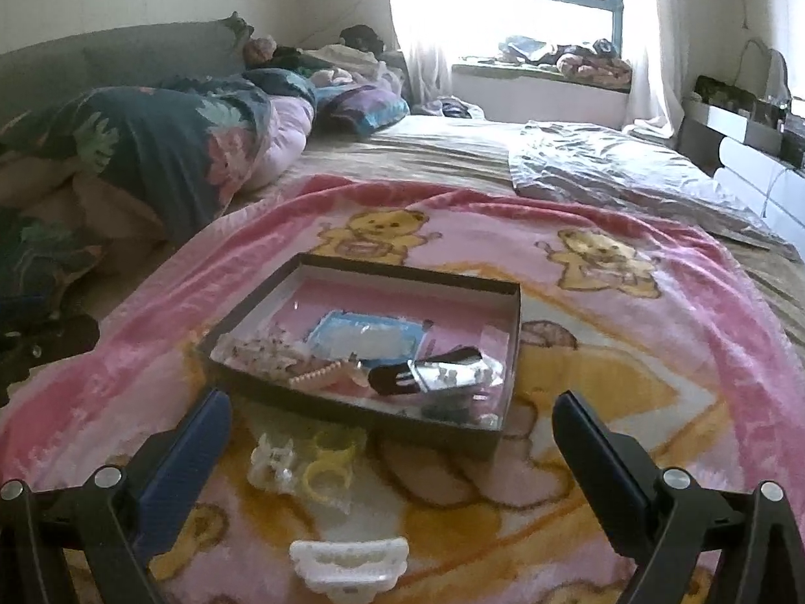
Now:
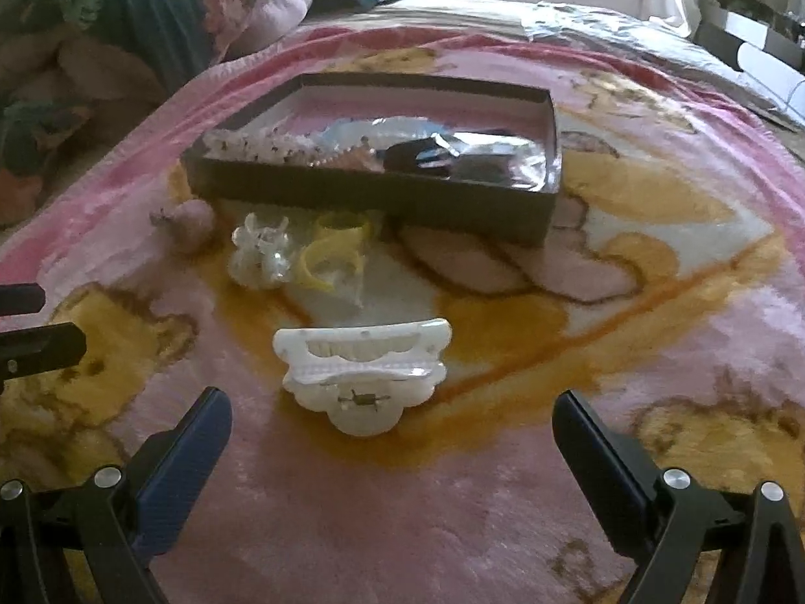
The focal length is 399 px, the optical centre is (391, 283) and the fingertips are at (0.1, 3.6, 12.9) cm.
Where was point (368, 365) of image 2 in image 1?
[353, 571]
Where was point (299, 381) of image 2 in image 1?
[307, 578]
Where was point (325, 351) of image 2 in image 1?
[325, 560]
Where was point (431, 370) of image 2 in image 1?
[394, 575]
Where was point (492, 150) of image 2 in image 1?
[456, 381]
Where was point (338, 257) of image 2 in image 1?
[332, 472]
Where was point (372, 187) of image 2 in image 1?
[358, 415]
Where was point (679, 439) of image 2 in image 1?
out of view
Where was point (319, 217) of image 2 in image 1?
[316, 432]
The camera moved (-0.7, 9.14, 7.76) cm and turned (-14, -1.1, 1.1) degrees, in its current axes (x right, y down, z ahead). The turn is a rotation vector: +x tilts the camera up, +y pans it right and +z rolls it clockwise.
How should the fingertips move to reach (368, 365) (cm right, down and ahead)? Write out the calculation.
Match in image 1: (353, 571)
Lens distortion: too large to triangulate
Depth by eye ~ 15.6 cm
Right of the camera = (x - centre x) * depth / focal length = (368 - 391) * 15.6 / 399 = -0.9 cm
Down from the camera = (y - centre y) * depth / focal length = (365 - 283) * 15.6 / 399 = 3.2 cm
Offset = (right, down, depth) - fingertips = (-0.9, 3.2, 15.6) - (0.1, 3.6, 12.9) = (-1.0, -0.4, 2.7) cm
Is that point where the fingertips would close? no
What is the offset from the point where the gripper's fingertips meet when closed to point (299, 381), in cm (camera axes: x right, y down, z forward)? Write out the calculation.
Match in image 1: (307, 578)
Lens distortion: too large to triangulate
Depth by eye ~ 15.2 cm
Right of the camera ~ -3.6 cm
Down from the camera ~ 3.9 cm
Offset = (right, down, depth) - fingertips = (-3.6, 3.9, 15.2) - (0.1, 3.6, 12.9) = (-3.7, 0.3, 2.3) cm
Is that point where the fingertips would close? no
